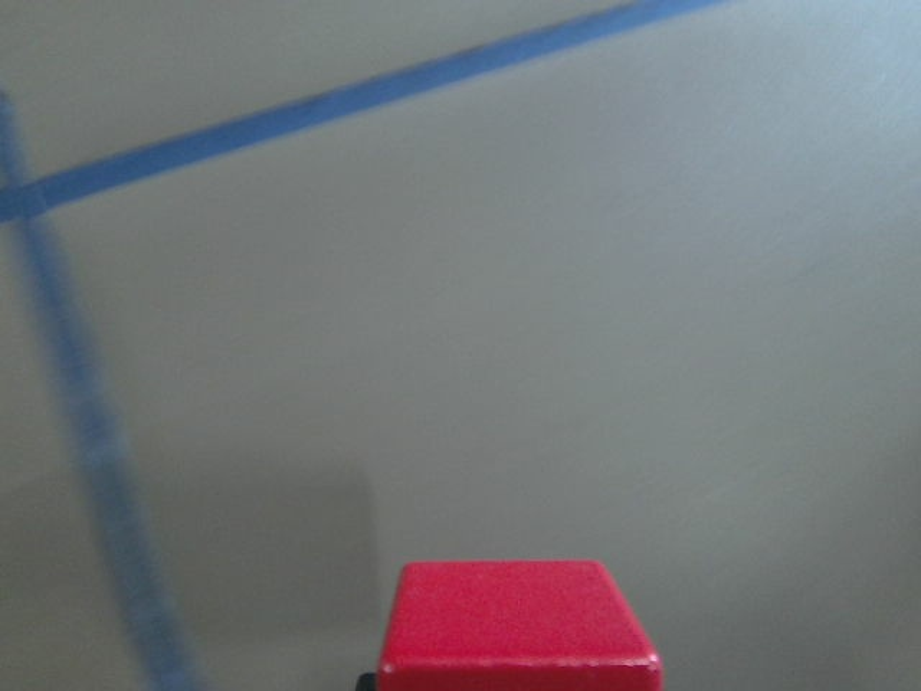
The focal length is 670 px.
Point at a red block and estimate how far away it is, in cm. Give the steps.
Pixel: (475, 625)
Opposite edges: (389, 626), (639, 626)
Size in pixels = 639 - 389 = 250 px
True size ≈ 5.0 cm
Depth = focal length · true size / size in pixels = 670 · 5.0 / 250 = 13.4 cm
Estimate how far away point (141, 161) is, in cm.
21.8
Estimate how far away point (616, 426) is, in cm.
24.5
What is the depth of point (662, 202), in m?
0.25
